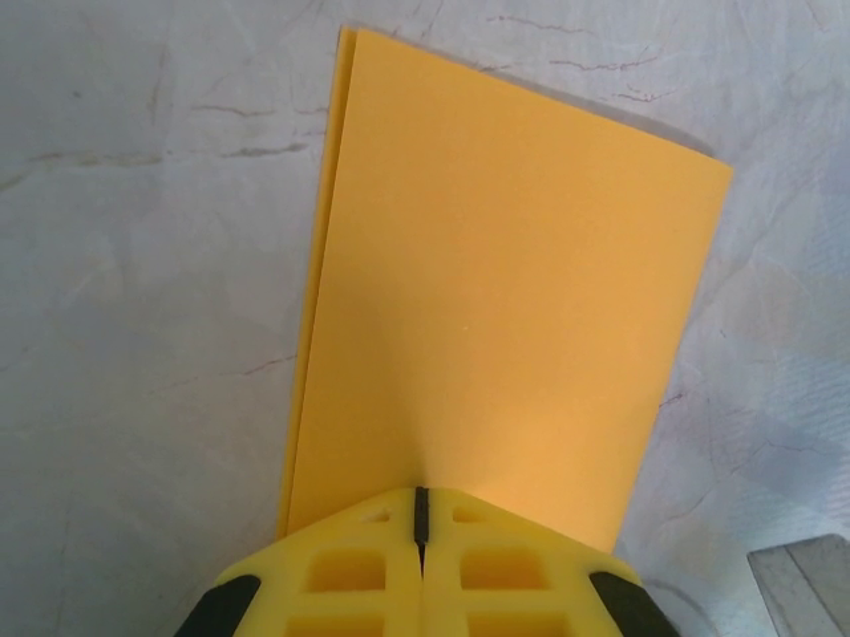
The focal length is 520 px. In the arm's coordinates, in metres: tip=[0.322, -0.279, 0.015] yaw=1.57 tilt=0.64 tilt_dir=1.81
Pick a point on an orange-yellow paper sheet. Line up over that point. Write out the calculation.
Orange-yellow paper sheet: at (511, 242)
Going straight down, the gripper lands at: (415, 512)
Error right in the picture ~ 0.018 m
Error up in the picture ~ 0.047 m
Picture right, in the arm's axes = (cos(yaw), sin(yaw)) = (cos(1.57), sin(1.57)) = (0.001, 1.000)
Picture up, in the arm's axes = (-sin(yaw), cos(yaw)) = (-1.000, 0.001)
Move = error right * picture right + error up * picture up = 0.018 * (0.001, 1.000) + 0.047 * (-1.000, 0.001) = (-0.047, 0.018) m
New position = tip + move = (0.322, -0.279) + (-0.047, 0.018) = (0.275, -0.261) m
Length of the move = sqrt((-0.047)**2 + 0.018**2) = 0.050 m
Lined up before moving (within 0.02 m)? 0.050 >= 0.02, so no
